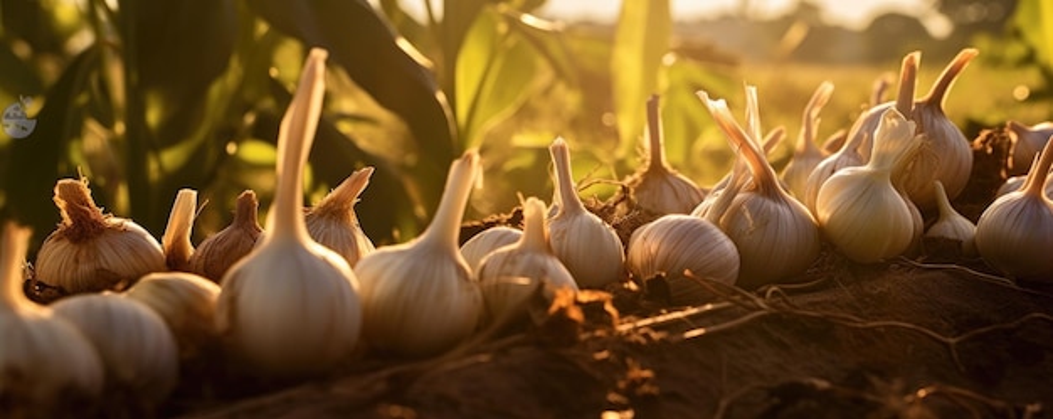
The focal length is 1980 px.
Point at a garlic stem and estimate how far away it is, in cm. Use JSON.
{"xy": [296, 150], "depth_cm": 75.0}
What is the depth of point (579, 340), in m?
0.785
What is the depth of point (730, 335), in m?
0.843
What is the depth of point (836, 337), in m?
0.869
